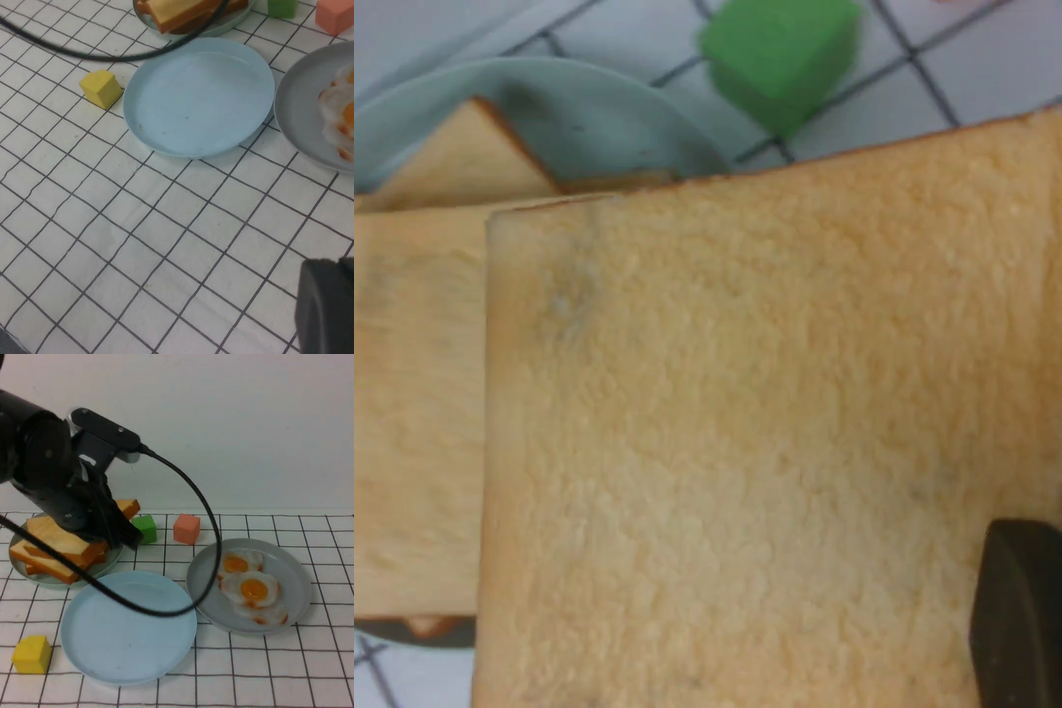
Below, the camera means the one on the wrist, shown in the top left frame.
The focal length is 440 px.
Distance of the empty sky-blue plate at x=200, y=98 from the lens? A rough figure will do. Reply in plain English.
That's 0.56 metres.
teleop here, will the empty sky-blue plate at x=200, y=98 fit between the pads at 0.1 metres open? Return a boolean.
false
